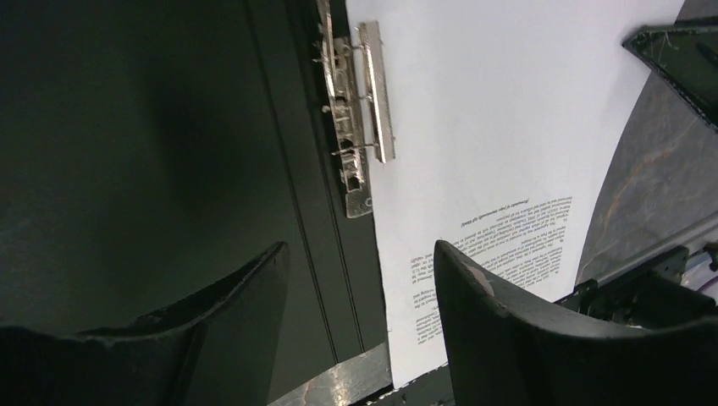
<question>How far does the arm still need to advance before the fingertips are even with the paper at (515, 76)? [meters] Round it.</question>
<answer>Close to 0.15 m.</answer>
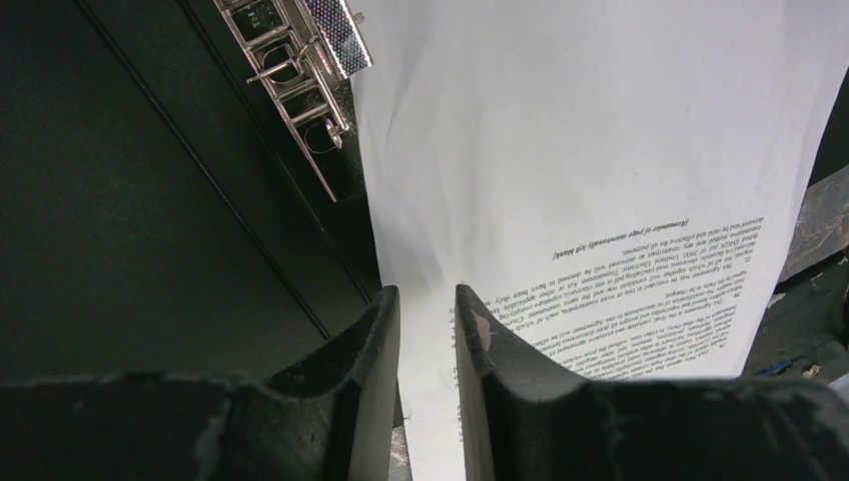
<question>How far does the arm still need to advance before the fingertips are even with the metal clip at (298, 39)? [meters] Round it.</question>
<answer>Close to 0.03 m.</answer>
